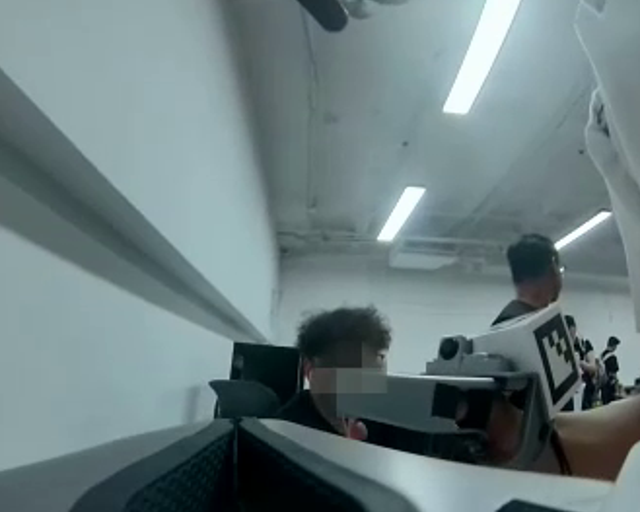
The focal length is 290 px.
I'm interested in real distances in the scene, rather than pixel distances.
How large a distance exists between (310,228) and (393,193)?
132.2 centimetres

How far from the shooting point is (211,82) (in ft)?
4.02

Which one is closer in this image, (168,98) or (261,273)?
(168,98)

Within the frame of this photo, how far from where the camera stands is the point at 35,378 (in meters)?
0.41

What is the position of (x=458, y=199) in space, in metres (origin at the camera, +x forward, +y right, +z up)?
(4.014, 1.894, 0.757)

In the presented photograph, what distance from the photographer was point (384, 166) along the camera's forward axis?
11.167ft

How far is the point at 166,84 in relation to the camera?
767 millimetres

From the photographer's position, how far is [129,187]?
0.59 meters

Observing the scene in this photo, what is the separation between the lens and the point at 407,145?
3.10 metres

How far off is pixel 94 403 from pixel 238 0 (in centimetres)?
231.5

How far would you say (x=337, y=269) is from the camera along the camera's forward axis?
490.4 cm

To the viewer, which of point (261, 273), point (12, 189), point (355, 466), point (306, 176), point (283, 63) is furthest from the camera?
point (306, 176)

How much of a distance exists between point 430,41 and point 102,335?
2.75 meters

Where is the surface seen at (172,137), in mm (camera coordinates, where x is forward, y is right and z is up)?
(831, -459, 395)

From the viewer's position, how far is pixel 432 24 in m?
1.87

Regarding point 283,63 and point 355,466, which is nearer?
point 355,466

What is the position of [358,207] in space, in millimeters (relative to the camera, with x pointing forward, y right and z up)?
(4073, 536, 657)

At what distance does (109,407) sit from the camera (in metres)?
0.68

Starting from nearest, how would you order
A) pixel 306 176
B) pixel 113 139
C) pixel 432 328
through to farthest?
pixel 113 139 → pixel 306 176 → pixel 432 328

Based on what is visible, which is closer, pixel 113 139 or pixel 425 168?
pixel 113 139

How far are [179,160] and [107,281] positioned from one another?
0.47 metres

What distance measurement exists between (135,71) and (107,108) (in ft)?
0.61

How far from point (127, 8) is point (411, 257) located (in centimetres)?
463.4
